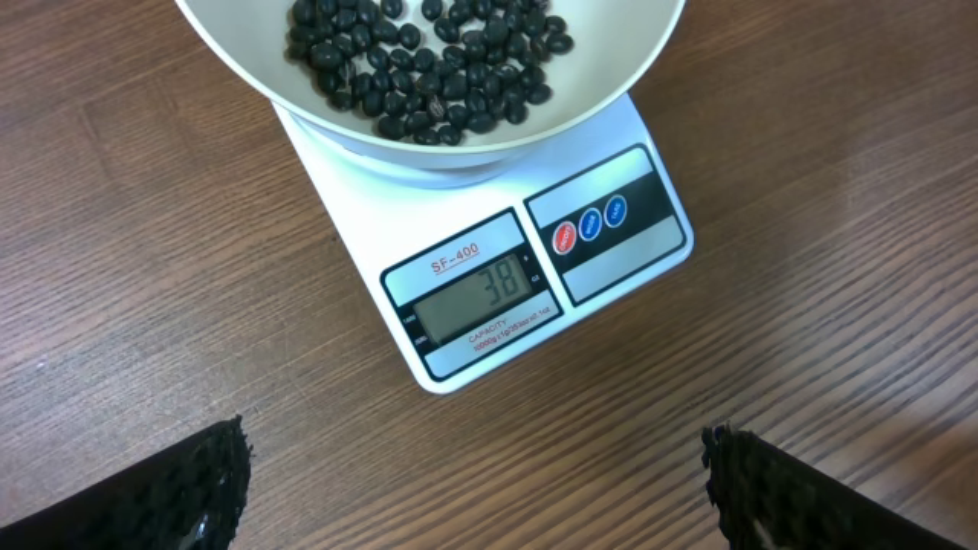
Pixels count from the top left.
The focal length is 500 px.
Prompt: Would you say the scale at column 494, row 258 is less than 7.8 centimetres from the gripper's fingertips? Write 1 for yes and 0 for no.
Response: 0

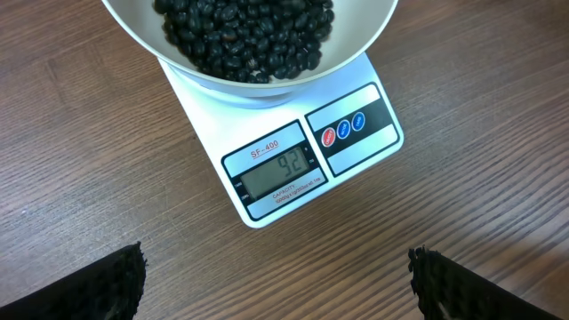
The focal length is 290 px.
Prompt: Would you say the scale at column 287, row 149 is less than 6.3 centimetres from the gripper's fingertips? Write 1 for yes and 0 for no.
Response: 0

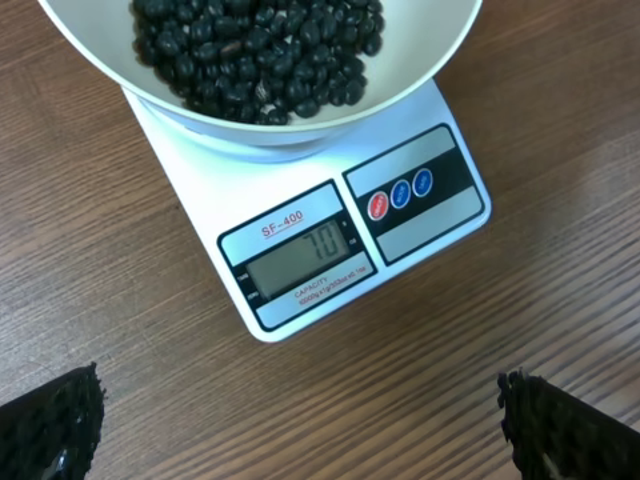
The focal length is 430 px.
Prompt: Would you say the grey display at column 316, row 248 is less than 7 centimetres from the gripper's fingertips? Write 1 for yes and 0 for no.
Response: 0

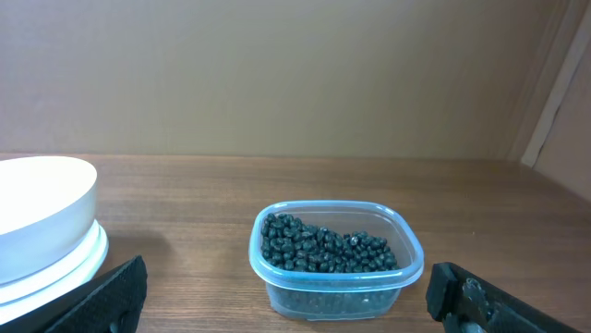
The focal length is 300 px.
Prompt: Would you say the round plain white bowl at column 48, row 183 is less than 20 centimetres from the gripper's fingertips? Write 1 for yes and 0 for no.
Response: 0

